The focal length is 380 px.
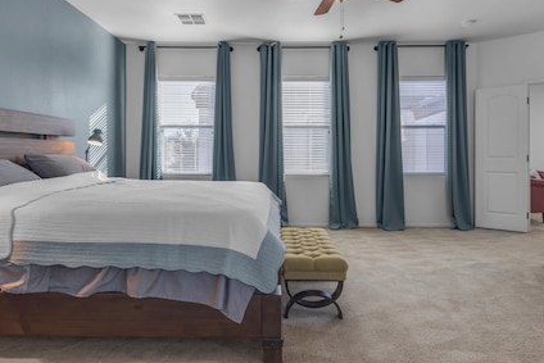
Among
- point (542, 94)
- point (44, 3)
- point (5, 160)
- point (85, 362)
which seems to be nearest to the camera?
point (85, 362)

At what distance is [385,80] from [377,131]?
733 millimetres

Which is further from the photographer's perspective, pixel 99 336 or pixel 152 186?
pixel 152 186

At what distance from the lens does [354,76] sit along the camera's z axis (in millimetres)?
5434

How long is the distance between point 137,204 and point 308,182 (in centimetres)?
369

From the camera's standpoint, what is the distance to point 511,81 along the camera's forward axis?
204 inches

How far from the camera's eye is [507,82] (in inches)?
205

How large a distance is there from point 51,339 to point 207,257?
44.4 inches

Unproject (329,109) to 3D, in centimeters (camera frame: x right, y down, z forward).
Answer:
(83, -106, 550)

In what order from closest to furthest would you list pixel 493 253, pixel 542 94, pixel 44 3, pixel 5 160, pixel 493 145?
pixel 5 160, pixel 44 3, pixel 493 253, pixel 493 145, pixel 542 94

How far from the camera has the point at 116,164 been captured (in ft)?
17.0

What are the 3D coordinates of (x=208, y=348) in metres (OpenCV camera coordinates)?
(-0.35, 0.91, 2.16)

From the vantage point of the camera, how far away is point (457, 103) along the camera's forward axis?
17.4ft

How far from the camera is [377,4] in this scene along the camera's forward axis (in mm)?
3915

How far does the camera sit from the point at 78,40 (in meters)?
4.02

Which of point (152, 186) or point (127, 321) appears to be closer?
point (127, 321)

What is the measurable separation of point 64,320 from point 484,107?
551 cm

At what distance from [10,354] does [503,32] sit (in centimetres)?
600

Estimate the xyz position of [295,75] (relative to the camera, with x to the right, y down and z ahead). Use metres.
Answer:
(0.34, -1.56, 5.44)

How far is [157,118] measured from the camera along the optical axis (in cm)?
535

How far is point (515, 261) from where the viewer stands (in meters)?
3.87

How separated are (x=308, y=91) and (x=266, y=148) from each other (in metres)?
1.06

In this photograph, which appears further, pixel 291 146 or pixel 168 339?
pixel 291 146
